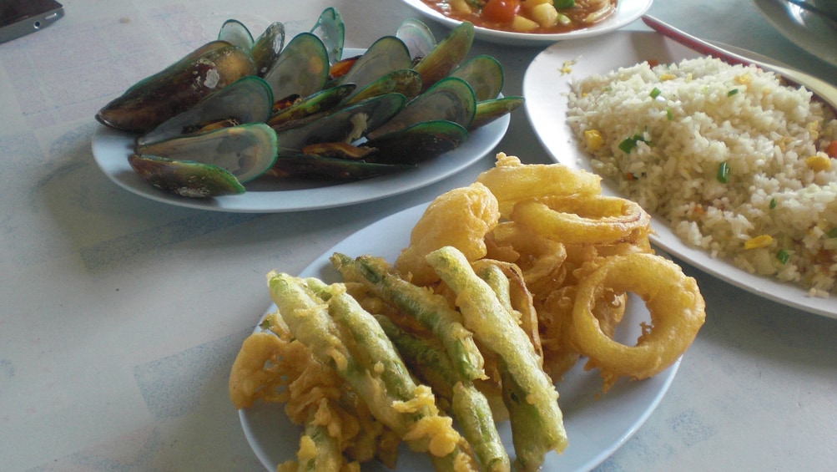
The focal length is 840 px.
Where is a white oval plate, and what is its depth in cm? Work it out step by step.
Position in the image: (300, 190)
Endpoints: (112, 180), (501, 139)
Size in the image = √((501 - 112)² + (180 - 139)²) = 391 px
Actual size ≈ 21.7 cm
Distance from the camera = focal length · actual size / size in the image = 840 · 21.7 / 391 = 46.6 cm
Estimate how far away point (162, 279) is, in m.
0.432
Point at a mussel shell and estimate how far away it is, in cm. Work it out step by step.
Position in the image: (177, 88)
Endpoints: (103, 124), (249, 53)
Size in the image = √((249 - 103)² + (124 - 53)²) = 162 px
Actual size ≈ 9.3 cm
Distance from the camera = focal length · actual size / size in the image = 840 · 9.3 / 162 = 48.2 cm
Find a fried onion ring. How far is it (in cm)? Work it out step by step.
Position in the image: (583, 219)
Endpoints: (511, 214), (648, 224)
Size in the image = √((648 - 511)² + (224 - 214)²) = 137 px
Actual size ≈ 6.5 cm
Distance from the camera = focal length · actual size / size in the image = 840 · 6.5 / 137 = 39.9 cm
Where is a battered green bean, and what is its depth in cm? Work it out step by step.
Position in the image: (419, 308)
Endpoints: (336, 253), (484, 362)
Size in the image = √((484 - 336)² + (362 - 253)²) = 184 px
Actual size ≈ 7.7 cm
Distance from the camera = focal length · actual size / size in the image = 840 · 7.7 / 184 = 35.2 cm
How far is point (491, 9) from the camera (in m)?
0.637
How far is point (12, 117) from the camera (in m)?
0.527
